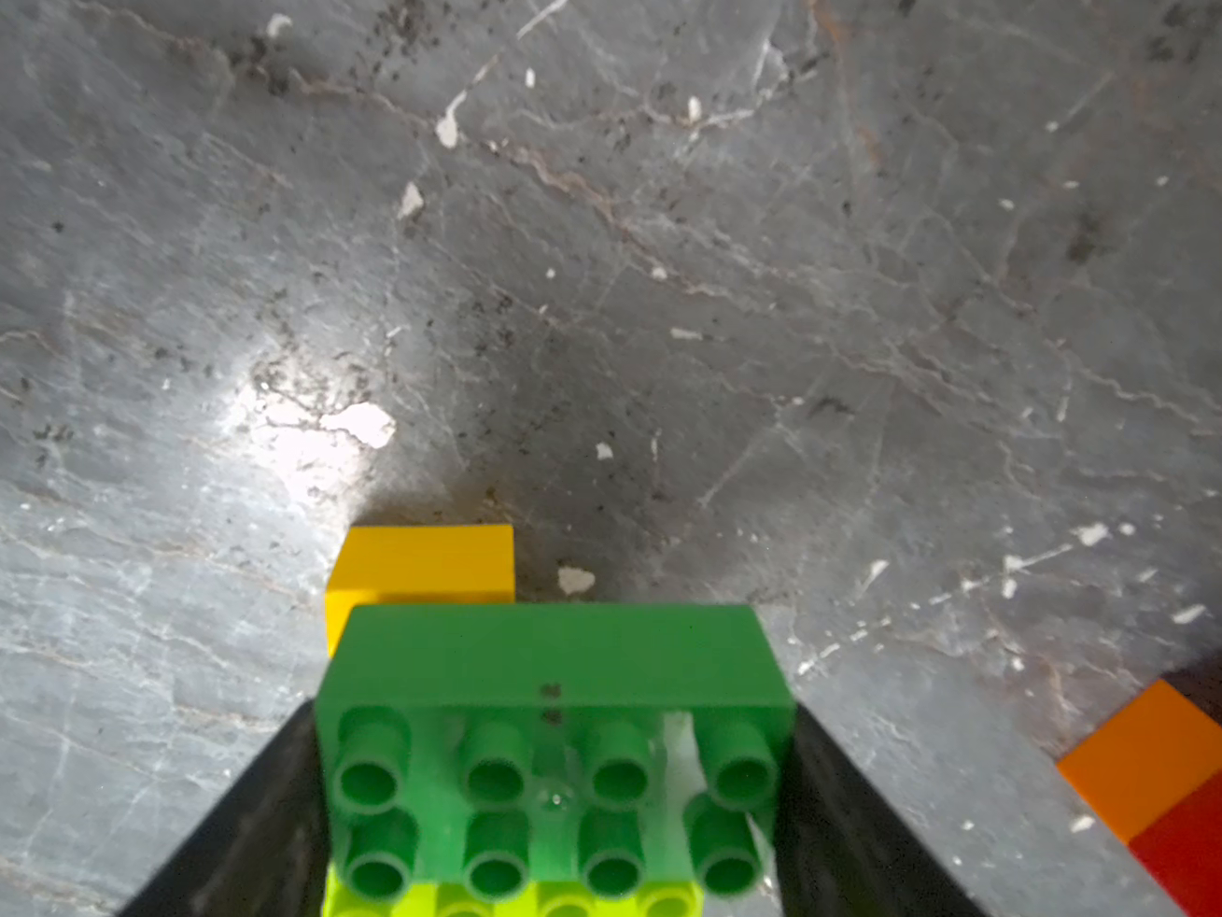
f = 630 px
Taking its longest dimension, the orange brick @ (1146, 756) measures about 32mm.
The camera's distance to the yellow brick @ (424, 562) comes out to 115mm.
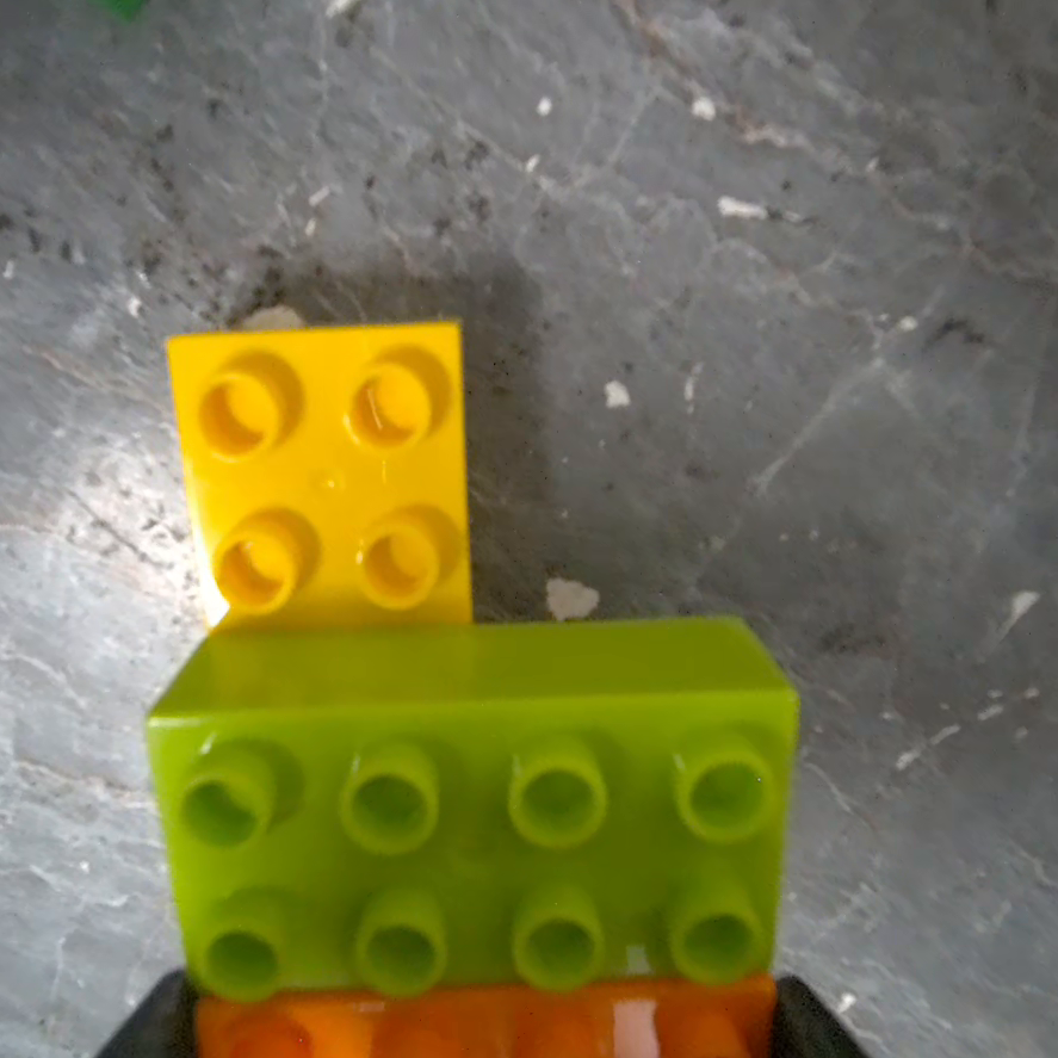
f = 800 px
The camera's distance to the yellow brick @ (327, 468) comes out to 89mm.
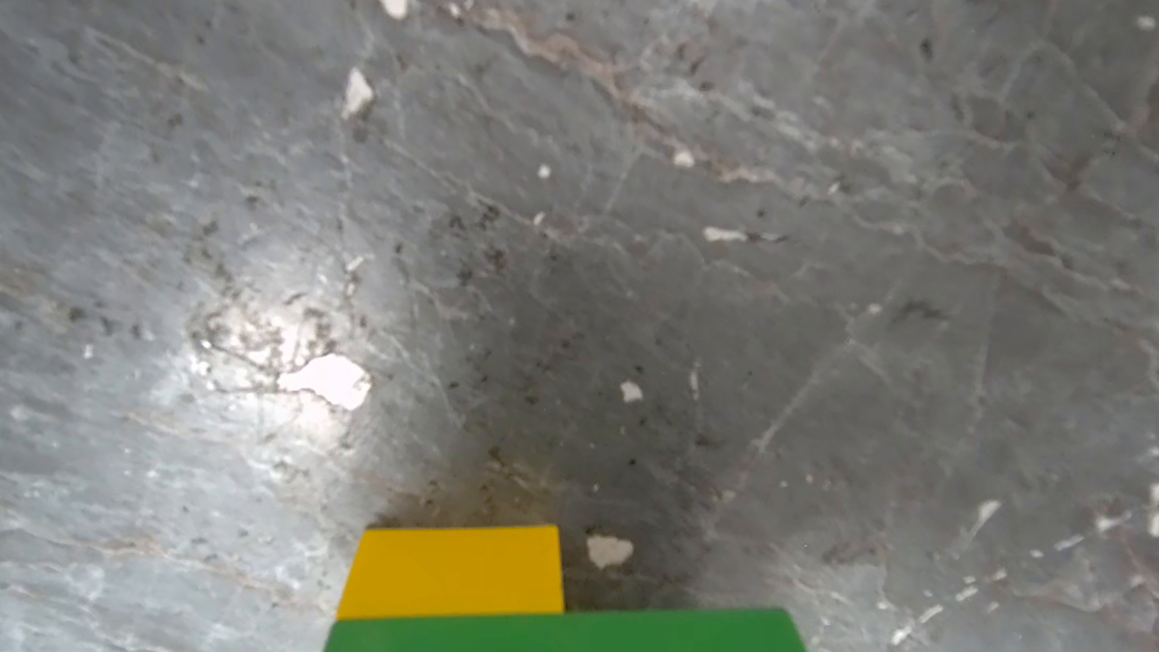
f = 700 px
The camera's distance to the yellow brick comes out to 102mm.
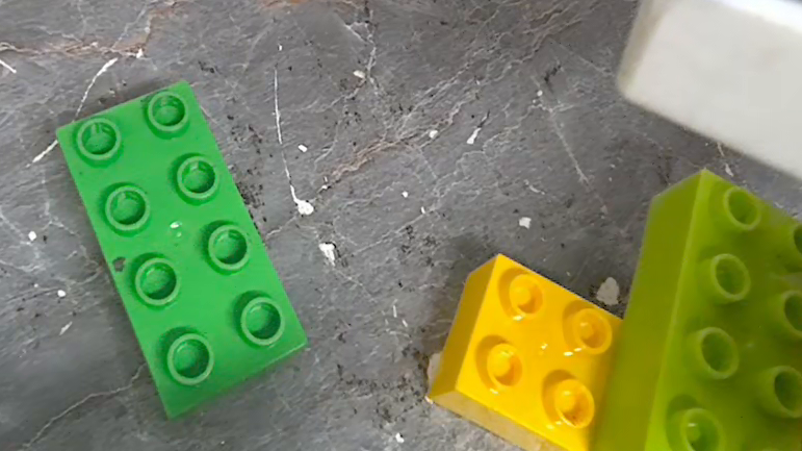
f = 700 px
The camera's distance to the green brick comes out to 150mm.
